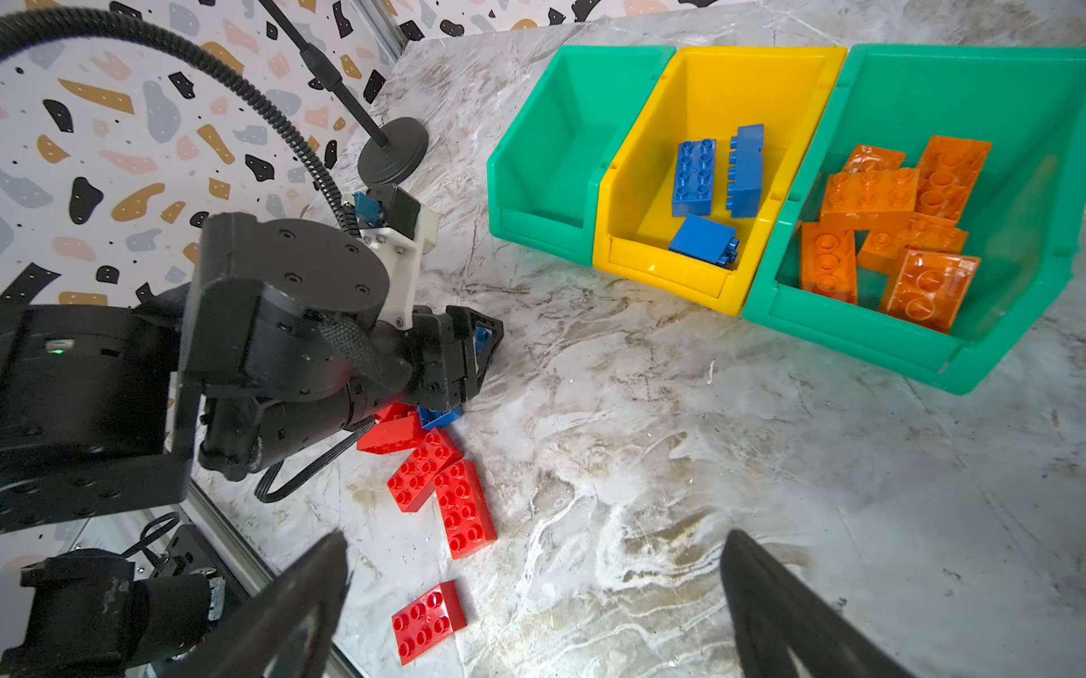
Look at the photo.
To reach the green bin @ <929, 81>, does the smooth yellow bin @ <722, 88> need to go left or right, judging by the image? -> right
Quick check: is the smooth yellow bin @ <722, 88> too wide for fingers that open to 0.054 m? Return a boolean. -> True
